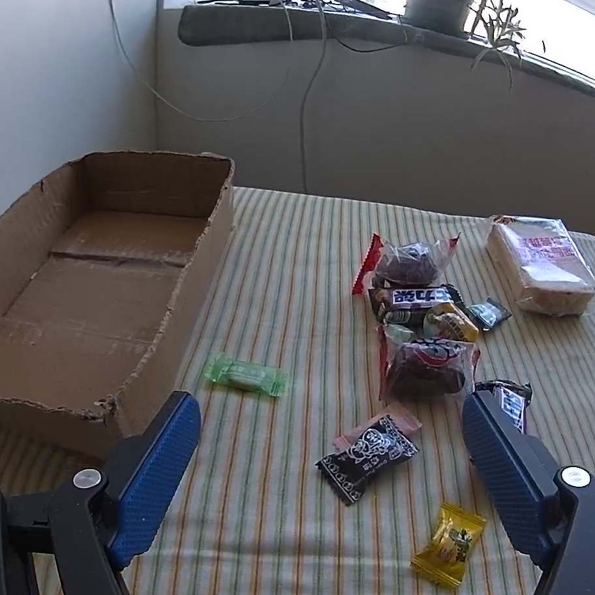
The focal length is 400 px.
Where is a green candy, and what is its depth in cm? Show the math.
Position in the image: (245, 376)
Edge pixels: (206, 365), (285, 386)
Size in pixels = √((285 - 206)² + (386 - 365)²) = 82 px
Real size ≈ 4.9 cm
Distance from the camera = focal length × real size / size in pixels = 400 × 4.9 / 82 = 23.9 cm
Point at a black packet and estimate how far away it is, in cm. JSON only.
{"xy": [368, 456], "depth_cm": 19.6}
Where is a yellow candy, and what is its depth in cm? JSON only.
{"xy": [449, 544], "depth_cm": 16.1}
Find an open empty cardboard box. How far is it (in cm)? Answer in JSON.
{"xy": [72, 293], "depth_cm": 26.1}
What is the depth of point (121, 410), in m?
0.143
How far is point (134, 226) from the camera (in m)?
0.335
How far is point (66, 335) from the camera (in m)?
0.229
